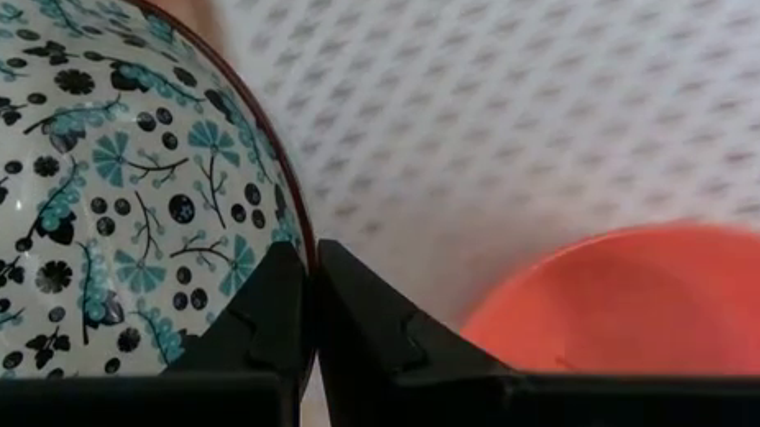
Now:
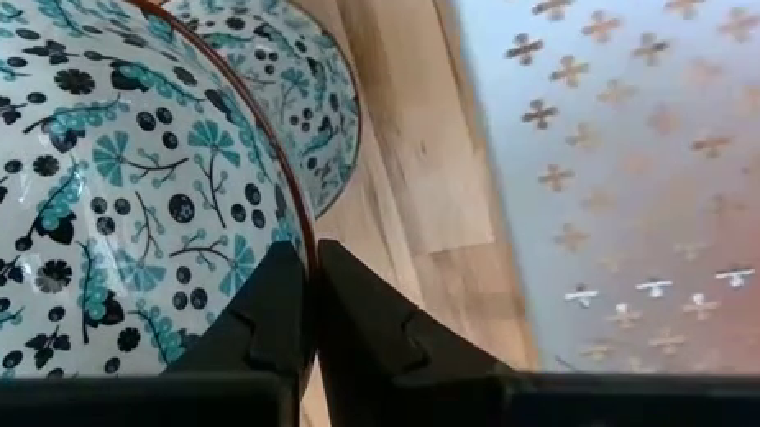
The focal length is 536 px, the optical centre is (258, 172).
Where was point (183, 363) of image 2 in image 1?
on the gripper
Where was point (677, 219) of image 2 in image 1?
hidden
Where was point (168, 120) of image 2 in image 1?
moved
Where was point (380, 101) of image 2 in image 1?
hidden
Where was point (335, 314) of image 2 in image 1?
on the gripper
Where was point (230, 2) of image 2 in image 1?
hidden
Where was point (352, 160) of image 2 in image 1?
hidden
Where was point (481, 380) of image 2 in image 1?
on the gripper
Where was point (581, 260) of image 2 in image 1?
hidden
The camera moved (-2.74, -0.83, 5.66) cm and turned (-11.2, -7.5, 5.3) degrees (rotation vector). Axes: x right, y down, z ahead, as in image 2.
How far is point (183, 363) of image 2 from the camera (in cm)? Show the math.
Match in image 1: it moves with the camera, so can't triangulate
Depth by eye ≈ 6.1 cm
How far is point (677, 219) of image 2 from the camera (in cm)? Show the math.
Match in image 1: hidden, so can't triangulate
Depth by eye ≈ 12.4 cm
